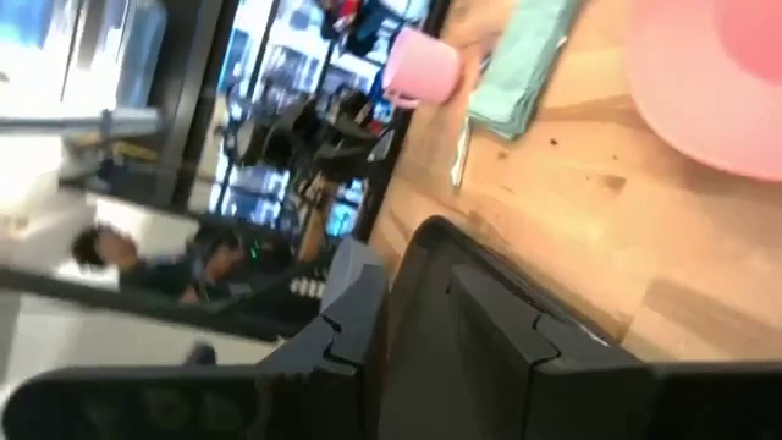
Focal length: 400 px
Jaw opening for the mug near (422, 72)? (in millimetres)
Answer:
About 99 millimetres.
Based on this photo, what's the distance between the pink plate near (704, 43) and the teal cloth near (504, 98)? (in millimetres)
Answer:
About 180 millimetres.
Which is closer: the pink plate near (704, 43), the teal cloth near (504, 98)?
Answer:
The pink plate.
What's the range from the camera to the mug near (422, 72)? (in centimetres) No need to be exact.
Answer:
About 54 centimetres.
